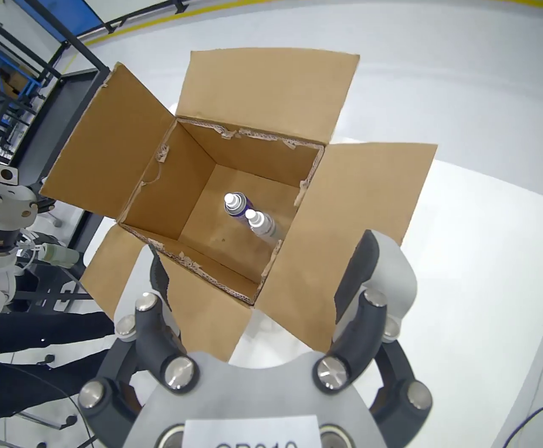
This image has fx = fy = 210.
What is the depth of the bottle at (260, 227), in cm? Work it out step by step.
Real size ≈ 3.7 cm
Edge pixels: (254, 233), (272, 218)
Size in the image = √((272 − 254)² + (233 − 218)²) = 23 px
Depth = focal length × real size / size in the image = 210 × 3.7 / 23 = 33.8 cm
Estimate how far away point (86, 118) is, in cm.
30.8
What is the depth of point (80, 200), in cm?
33.0
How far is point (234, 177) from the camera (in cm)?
49.8
